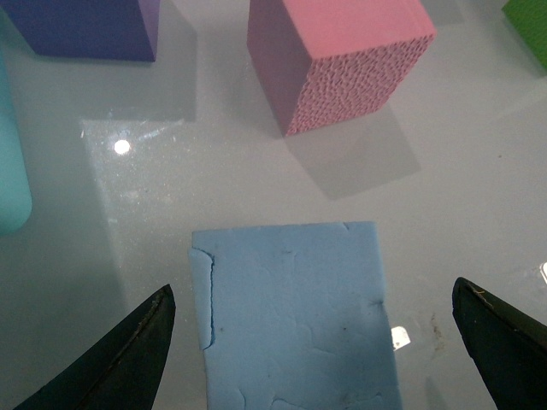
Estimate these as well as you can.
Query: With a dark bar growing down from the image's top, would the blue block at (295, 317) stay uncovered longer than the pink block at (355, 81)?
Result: yes
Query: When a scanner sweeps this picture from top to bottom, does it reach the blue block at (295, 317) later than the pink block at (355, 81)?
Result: yes
